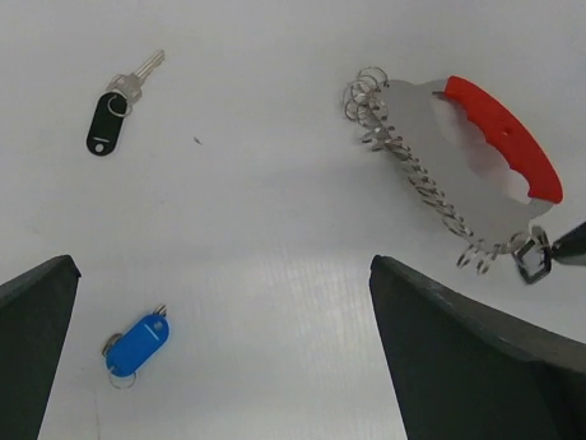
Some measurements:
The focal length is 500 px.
Q1. Measure the blue tag located at (135, 346) for me, longest side.
A1. approx. 5.4cm

Q2. Can you tell how far the blue tag located at (135, 346) is from the camera?
A2. approx. 32.6cm

Q3. Give me the width of the blue tag located at (135, 346), please.
A3. approx. 2.2cm

Q4. I'd like to know the distance between the black oblong tag located at (112, 116) and the blue tag located at (135, 346).
A4. approx. 16.0cm

Q5. Along the viewing direction, how far away is the black oblong tag located at (112, 116)?
A5. approx. 35.7cm

